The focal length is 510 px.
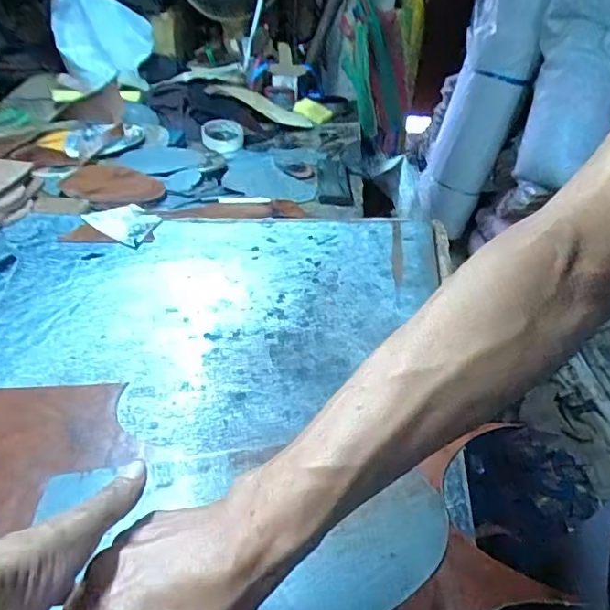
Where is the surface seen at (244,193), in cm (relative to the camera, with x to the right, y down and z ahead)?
(-9.7, -18.0, 82.8)

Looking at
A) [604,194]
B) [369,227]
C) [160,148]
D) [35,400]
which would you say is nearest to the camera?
[604,194]

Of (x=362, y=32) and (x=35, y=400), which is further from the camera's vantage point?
(x=362, y=32)

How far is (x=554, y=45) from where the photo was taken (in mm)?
1823

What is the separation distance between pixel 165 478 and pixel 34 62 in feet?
4.586

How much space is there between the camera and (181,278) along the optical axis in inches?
24.87

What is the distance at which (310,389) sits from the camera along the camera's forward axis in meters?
0.485

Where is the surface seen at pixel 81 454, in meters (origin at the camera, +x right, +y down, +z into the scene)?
(-0.185, 0.124, 0.431)

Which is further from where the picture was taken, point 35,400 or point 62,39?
point 62,39

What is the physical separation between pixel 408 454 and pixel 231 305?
350mm

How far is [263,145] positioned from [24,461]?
2.675 feet

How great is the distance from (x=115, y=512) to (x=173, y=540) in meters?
0.034

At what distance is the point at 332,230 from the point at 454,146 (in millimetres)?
1646

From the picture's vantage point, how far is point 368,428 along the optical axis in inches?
10.63

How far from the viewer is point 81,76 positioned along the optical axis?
120.7 cm

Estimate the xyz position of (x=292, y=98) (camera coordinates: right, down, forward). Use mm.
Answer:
(-31, -508, 1255)

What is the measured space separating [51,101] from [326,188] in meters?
0.770

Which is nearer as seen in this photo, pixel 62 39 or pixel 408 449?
pixel 408 449

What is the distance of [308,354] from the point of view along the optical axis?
1.712ft

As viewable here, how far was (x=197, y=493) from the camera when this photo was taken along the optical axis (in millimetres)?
400

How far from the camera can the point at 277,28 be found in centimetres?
176.9

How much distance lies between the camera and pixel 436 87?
2.527 m

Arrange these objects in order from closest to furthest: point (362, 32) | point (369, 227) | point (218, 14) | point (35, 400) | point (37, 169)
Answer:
point (35, 400) → point (369, 227) → point (37, 169) → point (362, 32) → point (218, 14)
